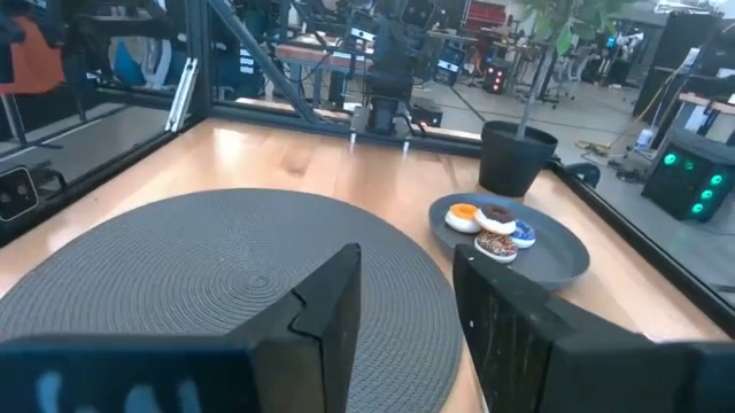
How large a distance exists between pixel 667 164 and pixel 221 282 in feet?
13.437

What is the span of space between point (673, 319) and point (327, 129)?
0.613 m

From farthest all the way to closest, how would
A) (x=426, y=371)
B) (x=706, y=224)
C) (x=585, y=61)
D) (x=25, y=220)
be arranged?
(x=585, y=61) > (x=706, y=224) > (x=25, y=220) > (x=426, y=371)

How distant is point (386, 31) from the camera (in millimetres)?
535

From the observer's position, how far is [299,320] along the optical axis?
0.205 feet

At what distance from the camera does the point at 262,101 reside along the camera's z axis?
81.6 cm

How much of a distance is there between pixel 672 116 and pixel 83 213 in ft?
16.341

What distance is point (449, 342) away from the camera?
31.0 cm

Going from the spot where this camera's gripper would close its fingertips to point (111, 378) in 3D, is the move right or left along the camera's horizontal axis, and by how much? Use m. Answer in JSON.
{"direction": "left", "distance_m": 0.035}

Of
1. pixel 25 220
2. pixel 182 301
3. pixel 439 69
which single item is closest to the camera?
pixel 182 301

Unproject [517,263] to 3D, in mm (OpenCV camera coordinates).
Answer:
(172, 66, 431)

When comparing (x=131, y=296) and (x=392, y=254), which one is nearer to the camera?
(x=131, y=296)

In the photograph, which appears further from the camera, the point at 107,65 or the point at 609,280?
the point at 107,65

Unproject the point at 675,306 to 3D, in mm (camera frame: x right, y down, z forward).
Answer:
(337, 110, 406)

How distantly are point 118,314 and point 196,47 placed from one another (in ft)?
1.862

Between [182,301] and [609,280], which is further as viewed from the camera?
[609,280]

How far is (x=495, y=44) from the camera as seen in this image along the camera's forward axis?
13.027ft

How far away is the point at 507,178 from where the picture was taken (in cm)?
59.8

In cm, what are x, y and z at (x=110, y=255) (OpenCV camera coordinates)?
(-23.7, 4.5, 33.8)

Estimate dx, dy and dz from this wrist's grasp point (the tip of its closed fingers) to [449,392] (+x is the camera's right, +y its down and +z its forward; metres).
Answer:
(0.047, 0.116, 0.158)

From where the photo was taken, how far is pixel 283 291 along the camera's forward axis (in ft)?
1.088

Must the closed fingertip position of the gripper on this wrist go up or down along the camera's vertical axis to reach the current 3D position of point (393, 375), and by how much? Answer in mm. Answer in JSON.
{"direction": "down", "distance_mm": 105}

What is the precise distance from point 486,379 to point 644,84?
5.355 metres

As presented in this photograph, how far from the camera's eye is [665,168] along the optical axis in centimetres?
330.9

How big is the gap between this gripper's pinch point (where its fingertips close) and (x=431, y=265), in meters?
0.303

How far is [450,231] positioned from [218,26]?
58.5 centimetres

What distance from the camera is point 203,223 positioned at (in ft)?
1.341
